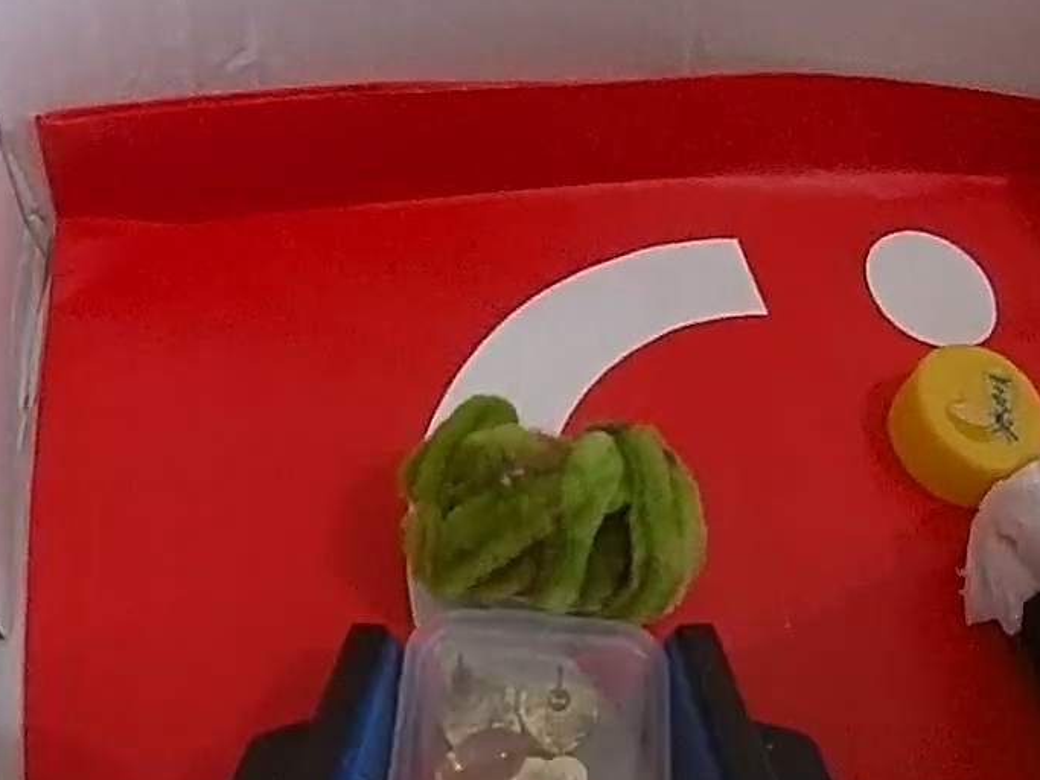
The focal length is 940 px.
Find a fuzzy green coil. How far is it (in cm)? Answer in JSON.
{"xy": [553, 521], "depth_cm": 11.6}
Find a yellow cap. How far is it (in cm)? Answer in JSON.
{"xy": [967, 422], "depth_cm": 15.2}
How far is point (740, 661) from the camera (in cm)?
13.4
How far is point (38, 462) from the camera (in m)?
0.14
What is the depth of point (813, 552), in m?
0.15
